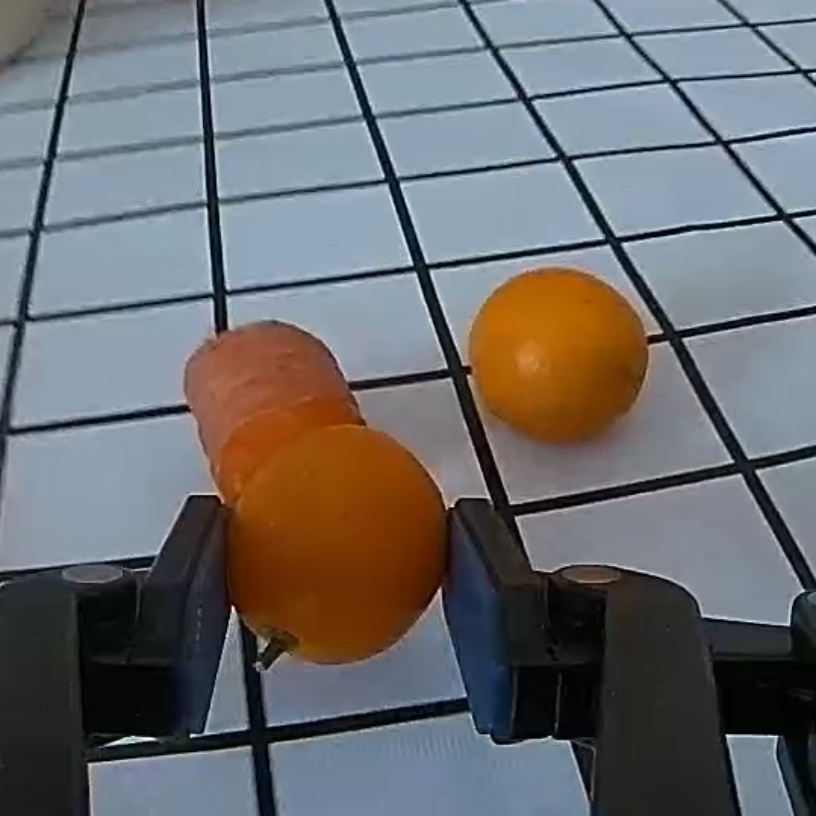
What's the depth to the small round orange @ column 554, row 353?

Approximately 20.0 centimetres.

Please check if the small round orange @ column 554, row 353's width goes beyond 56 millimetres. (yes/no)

No

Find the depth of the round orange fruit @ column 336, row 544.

I'd estimate 14.1 centimetres.

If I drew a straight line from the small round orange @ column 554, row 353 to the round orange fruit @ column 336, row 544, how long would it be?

Around 7.3 centimetres.

